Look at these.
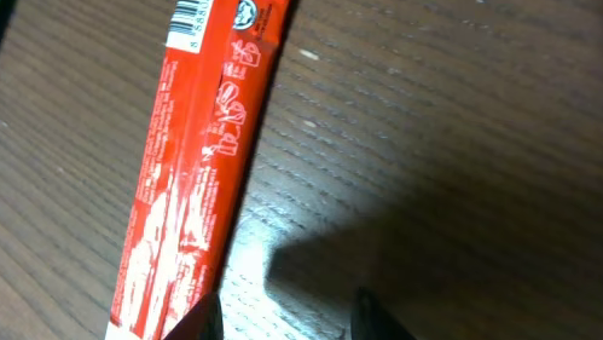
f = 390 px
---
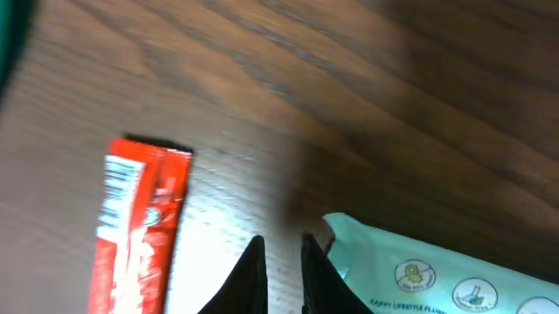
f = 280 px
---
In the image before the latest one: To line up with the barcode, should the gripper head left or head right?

left

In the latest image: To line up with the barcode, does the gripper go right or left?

left

